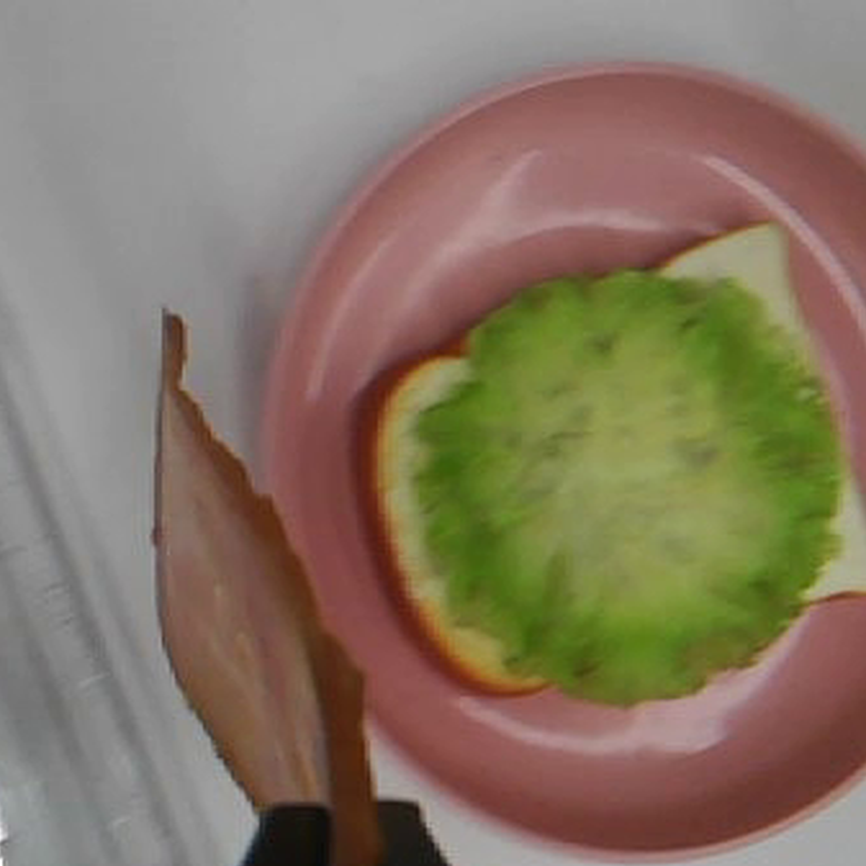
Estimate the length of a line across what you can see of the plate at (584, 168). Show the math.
True size ≈ 20.7 cm
Edge pixels: (482, 99), (810, 809)
Size in the image = √((810 - 482)² + (809 - 99)²) = 782 px
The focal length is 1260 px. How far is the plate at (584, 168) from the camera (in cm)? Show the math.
Depth = focal length × true size / size in the image = 1260 × 20.7 / 782 = 33.4 cm
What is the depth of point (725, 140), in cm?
35.2
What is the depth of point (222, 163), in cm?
34.8
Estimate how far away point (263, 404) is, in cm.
32.2
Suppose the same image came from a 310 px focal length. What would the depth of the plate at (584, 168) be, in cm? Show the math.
Depth = focal length × true size / size in the image = 310 × 20.7 / 782 = 8.2 cm
